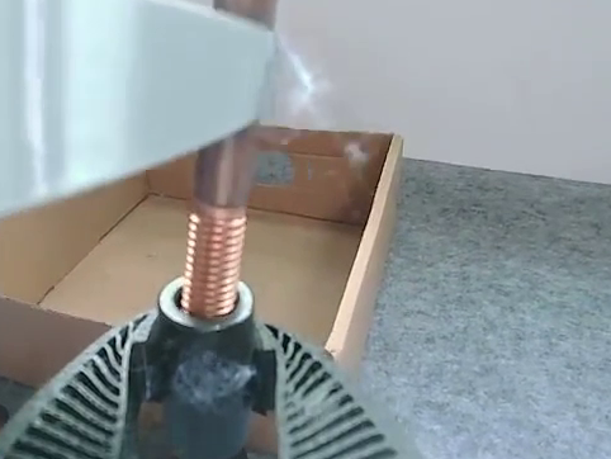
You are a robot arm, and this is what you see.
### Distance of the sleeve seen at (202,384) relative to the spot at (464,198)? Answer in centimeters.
33.3 cm

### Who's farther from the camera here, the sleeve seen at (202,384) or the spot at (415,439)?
the spot at (415,439)

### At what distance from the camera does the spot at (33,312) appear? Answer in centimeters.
22.7 cm

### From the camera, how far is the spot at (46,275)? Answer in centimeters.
31.1 cm

